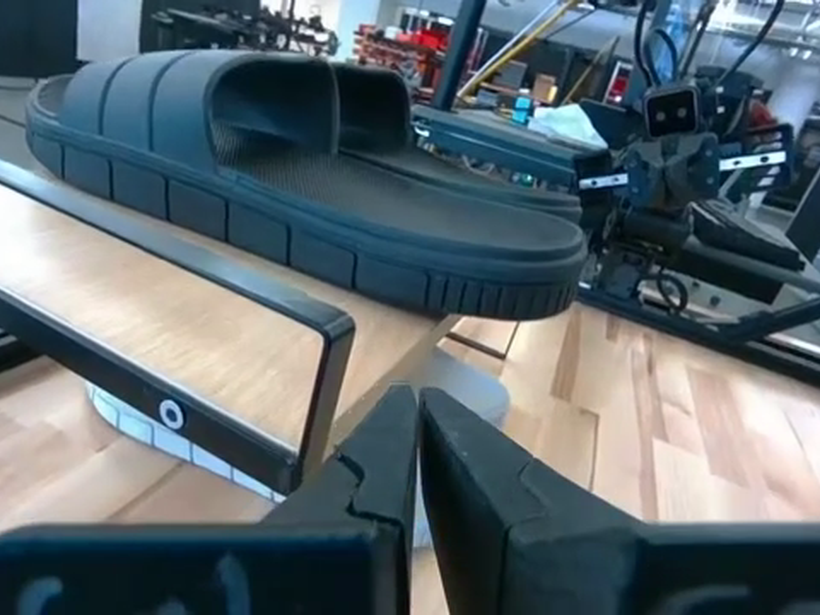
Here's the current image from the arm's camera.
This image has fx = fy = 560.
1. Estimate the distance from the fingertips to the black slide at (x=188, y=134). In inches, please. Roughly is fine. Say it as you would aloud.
six inches
